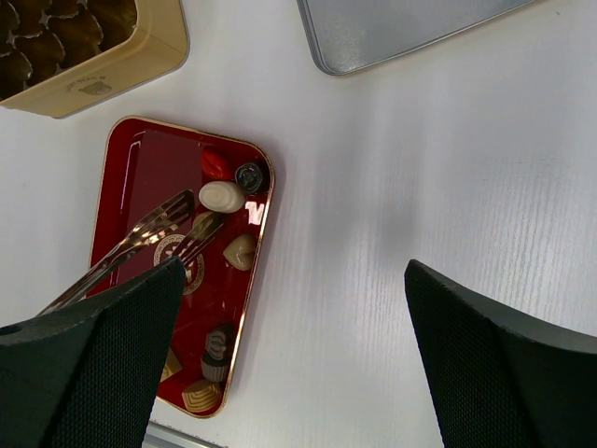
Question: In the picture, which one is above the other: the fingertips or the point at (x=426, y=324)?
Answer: the fingertips

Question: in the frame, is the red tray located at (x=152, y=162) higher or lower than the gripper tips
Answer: higher

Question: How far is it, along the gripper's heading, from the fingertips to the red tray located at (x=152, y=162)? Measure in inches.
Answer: 6.7

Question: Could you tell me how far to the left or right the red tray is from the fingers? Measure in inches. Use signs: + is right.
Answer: -5.2

